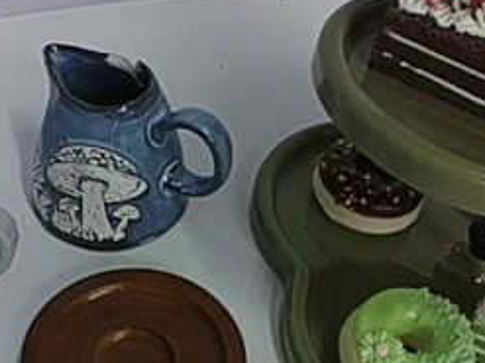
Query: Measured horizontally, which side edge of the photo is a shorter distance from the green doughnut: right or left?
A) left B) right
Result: B
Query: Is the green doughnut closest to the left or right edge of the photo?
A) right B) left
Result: A
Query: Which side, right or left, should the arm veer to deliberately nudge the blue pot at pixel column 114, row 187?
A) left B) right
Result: A
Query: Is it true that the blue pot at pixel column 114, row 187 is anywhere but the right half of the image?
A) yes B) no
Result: A
